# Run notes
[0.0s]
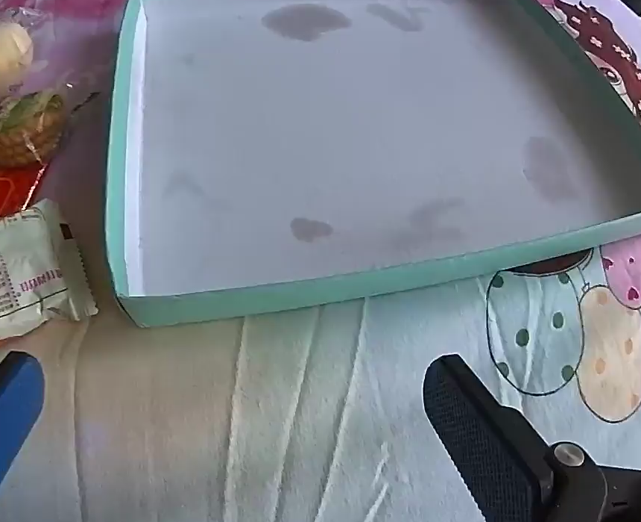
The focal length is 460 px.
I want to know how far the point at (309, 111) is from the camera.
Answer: 23.5 cm.
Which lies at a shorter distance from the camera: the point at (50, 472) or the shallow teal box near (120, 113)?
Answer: The point at (50, 472).
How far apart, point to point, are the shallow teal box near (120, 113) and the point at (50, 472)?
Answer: 16.5 cm.
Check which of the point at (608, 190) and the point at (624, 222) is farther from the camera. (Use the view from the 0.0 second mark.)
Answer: The point at (608, 190).
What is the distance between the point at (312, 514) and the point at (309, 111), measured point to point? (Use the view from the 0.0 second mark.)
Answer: 19.1 cm.
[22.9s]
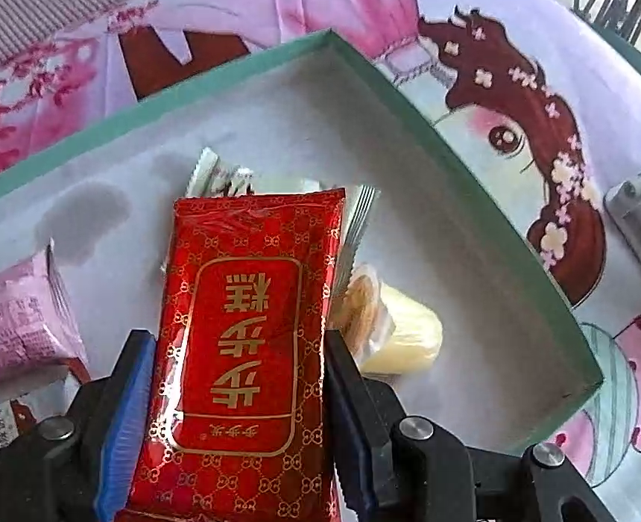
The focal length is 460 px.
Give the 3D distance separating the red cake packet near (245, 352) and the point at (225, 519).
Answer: 4.2 cm.
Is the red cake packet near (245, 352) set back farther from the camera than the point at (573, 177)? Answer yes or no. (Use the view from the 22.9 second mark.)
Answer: No.
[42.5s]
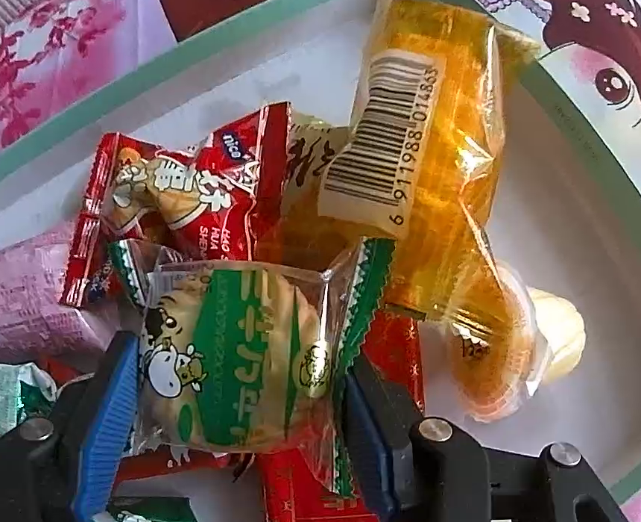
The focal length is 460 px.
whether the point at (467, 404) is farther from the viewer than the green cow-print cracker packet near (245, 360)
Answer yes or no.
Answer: Yes.
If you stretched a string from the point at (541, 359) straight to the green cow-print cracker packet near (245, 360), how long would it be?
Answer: 7.5 cm.
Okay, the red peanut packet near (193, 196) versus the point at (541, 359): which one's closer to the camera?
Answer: The point at (541, 359).
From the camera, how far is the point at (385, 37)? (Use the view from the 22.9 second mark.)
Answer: 27.4 cm.
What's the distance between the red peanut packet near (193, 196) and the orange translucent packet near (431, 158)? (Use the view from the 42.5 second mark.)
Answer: 7.1 cm.
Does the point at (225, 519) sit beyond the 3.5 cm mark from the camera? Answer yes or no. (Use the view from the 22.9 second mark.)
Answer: Yes.
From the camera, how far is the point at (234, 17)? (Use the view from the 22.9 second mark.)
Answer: 28.8 cm.
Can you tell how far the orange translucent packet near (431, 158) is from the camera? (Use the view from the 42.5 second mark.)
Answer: 10.9 cm.
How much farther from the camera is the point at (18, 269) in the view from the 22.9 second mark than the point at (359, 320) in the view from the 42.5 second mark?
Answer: 6.8 cm.
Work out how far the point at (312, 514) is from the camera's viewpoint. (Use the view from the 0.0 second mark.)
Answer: 14.7 cm.
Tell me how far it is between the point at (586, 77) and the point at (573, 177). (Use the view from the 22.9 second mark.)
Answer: 9.3 cm.
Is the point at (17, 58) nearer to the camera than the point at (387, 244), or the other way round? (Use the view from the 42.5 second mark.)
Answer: The point at (387, 244).
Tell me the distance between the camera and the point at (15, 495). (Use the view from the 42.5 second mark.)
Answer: 5.3 cm.
